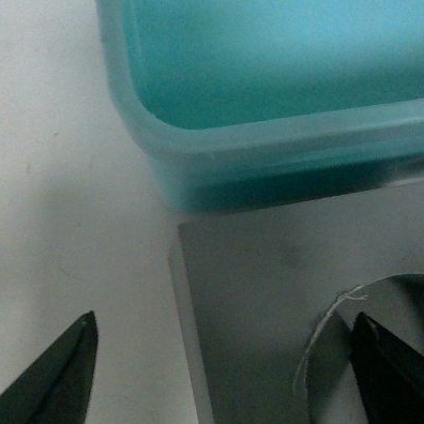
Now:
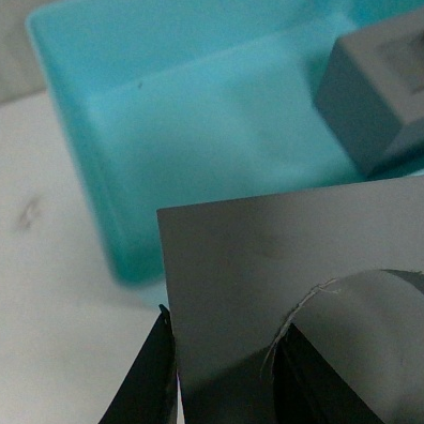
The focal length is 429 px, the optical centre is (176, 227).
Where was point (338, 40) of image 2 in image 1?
out of view
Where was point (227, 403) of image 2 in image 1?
moved
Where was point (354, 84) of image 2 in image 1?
out of view
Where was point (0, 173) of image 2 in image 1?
out of view
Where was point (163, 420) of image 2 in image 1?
on the gripper
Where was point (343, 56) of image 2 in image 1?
out of view
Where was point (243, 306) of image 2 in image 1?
moved
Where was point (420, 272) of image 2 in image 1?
moved
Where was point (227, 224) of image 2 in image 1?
moved
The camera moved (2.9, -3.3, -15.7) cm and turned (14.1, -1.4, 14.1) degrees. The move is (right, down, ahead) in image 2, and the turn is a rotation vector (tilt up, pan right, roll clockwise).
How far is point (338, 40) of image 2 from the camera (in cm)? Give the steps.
Same point in image 1: out of view, so can't triangulate
Depth by eye ≈ 32.2 cm
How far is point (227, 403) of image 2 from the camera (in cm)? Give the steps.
Same point in image 1: it moved, so can't triangulate
Depth by eye ≈ 8.5 cm
